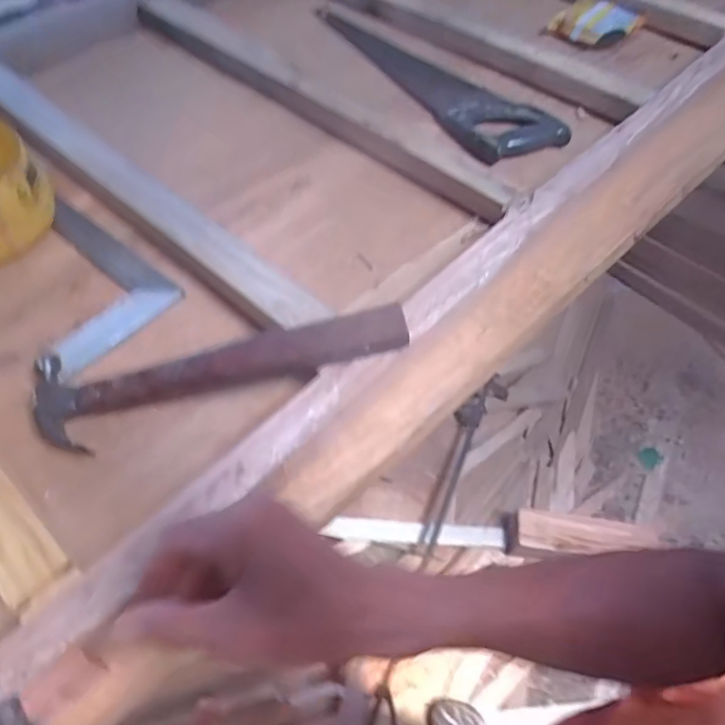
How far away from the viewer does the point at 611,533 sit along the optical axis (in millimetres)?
1429

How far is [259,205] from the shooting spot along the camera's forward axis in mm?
651

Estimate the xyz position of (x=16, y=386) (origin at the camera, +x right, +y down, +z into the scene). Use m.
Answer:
(-0.324, 0.022, 0.496)

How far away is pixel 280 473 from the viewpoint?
421mm

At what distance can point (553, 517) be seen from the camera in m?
1.433

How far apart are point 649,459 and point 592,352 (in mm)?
443

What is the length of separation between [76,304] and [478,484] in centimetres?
124.1

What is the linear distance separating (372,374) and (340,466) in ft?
0.275

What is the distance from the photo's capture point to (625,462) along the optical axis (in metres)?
1.684

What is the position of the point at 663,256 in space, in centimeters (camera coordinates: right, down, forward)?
(91.4, -32.1, 169.0)

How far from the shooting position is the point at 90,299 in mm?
559

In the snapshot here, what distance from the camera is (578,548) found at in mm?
1410

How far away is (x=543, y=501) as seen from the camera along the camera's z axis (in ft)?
5.191

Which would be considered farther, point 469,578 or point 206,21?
point 206,21

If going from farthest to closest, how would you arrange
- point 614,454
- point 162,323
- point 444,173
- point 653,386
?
point 653,386, point 614,454, point 444,173, point 162,323

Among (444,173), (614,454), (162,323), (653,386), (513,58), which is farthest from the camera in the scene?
(653,386)

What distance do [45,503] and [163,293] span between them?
0.764 ft

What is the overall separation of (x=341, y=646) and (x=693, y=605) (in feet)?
0.702

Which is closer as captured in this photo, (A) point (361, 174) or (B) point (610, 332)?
(A) point (361, 174)

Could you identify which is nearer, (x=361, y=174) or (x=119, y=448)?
(x=119, y=448)

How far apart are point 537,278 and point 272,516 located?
42.1cm

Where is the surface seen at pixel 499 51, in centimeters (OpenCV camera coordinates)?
(20.6, -46.8, 83.2)

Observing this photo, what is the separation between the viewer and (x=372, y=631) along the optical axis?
0.918ft
